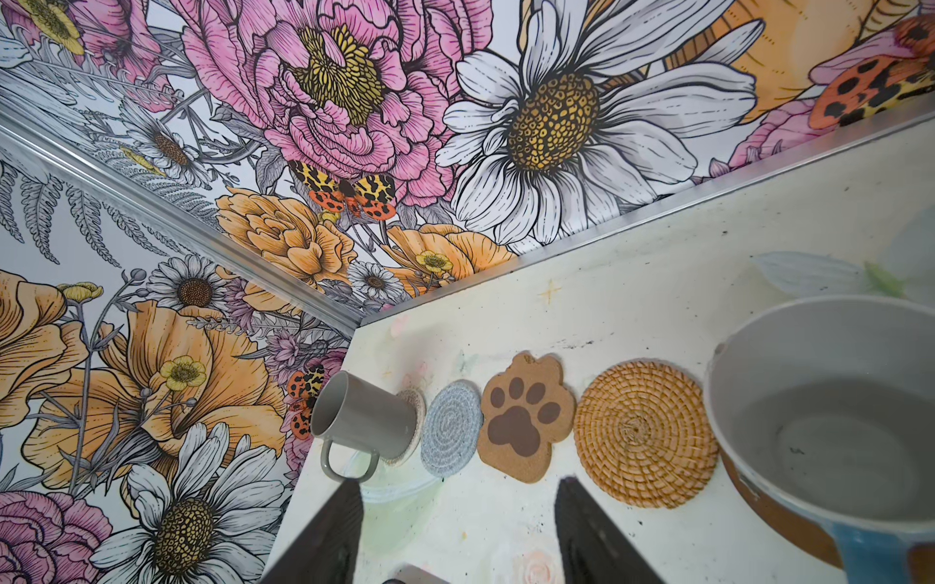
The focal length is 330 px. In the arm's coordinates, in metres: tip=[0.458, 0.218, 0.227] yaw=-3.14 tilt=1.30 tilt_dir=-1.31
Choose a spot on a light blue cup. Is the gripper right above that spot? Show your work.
Light blue cup: pixel (830, 435)
Going straight down, the gripper lands at: (681, 565)
Offset right in the image: about 0.102 m
Offset up in the image: about 0.047 m
Image right, in the arm's axes = (cos(yaw), sin(yaw)) = (cos(-3.14), sin(-3.14)) = (-1.000, -0.002)
Image up, in the arm's axes = (-sin(yaw), cos(yaw)) = (0.002, -1.000)
Move = offset right * image right + offset up * image up = 0.102 * (-1.000, -0.002) + 0.047 * (0.002, -1.000) = (-0.102, -0.047) m
New position = tip + move = (0.458, 0.218) + (-0.102, -0.047) = (0.356, 0.171) m
Distance to move = sqrt((-0.102)^2 + (-0.047)^2) = 0.112 m
Lined up (within 0.02 m)? 0.112 >= 0.02, so no
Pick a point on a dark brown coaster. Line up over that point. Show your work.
Dark brown coaster: pixel (774, 521)
Going straight down, the gripper lands at: (681, 565)
Offset right in the image: about 0.059 m
Offset up in the image: about 0.015 m
Image right, in the arm's axes = (cos(yaw), sin(yaw)) = (cos(-3.14), sin(-3.14)) = (-1.000, -0.002)
Image up, in the arm's axes = (-sin(yaw), cos(yaw)) = (0.002, -1.000)
Move = offset right * image right + offset up * image up = 0.059 * (-1.000, -0.002) + 0.015 * (0.002, -1.000) = (-0.059, -0.015) m
New position = tip + move = (0.458, 0.218) + (-0.059, -0.015) = (0.399, 0.203) m
Distance to move = sqrt((-0.059)^2 + (-0.015)^2) = 0.061 m
Lined up to begin with (within 0.02 m)? 0.061 >= 0.02, so no
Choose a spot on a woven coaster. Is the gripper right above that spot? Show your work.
Woven coaster: pixel (415, 401)
Going straight down, the gripper lands at: (681, 565)
Offset right in the image: about -0.276 m
Offset up in the image: about 0.205 m
Image right, in the arm's axes = (cos(yaw), sin(yaw)) = (cos(-3.14), sin(-3.14)) = (-1.000, -0.002)
Image up, in the arm's axes = (-sin(yaw), cos(yaw)) = (0.002, -1.000)
Move = offset right * image right + offset up * image up = -0.276 * (-1.000, -0.002) + 0.205 * (0.002, -1.000) = (0.276, -0.204) m
New position = tip + move = (0.458, 0.218) + (0.276, -0.204) = (0.734, 0.014) m
Distance to move = sqrt(0.276^2 + (-0.204)^2) = 0.343 m
Lined up (within 0.02 m)? 0.343 >= 0.02, so no
